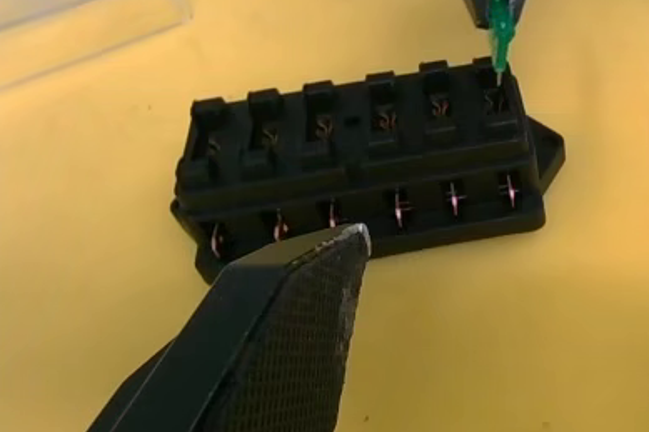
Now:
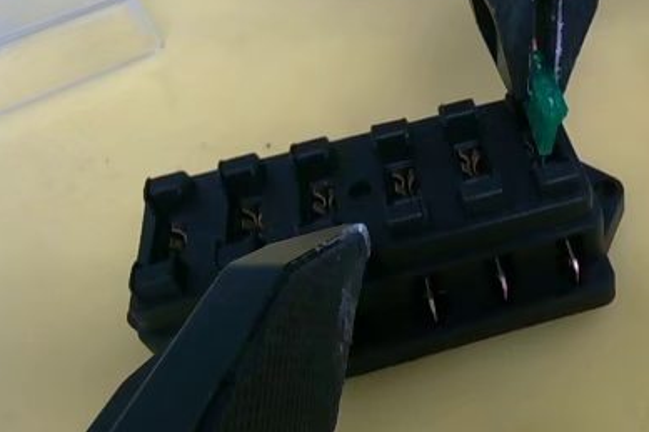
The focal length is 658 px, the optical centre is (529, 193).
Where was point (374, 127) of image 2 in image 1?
[368, 76]
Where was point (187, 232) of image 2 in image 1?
[220, 144]
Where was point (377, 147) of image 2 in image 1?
[369, 91]
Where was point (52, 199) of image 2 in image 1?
[104, 133]
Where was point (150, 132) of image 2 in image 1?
[183, 83]
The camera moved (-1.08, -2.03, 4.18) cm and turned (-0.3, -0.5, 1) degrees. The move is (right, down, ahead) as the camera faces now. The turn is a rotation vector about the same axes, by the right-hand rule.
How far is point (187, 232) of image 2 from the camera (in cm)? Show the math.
Same point in image 1: (220, 144)
Lens distortion: small
With the camera's turn undone = (220, 144) rotated by (0.3, 0.5, -1) degrees = (226, 146)
Disparity in y = 146 - 232 = -86 px
Pixels from centre = 146 - 193 = -47 px
Depth = (focal length * move down - pixels from centre * move ahead) / disparity = (658 * (-2.03) - (-47) * 4.18) / (-86) = (-1335.74 - (-196.46)) / (-86) = -1139.28 / (-86) = 13.2 cm
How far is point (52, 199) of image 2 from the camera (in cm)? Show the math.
Same point in image 1: (104, 133)
Lens distortion: too large to triangulate
Estimated depth ~ 17.5 cm
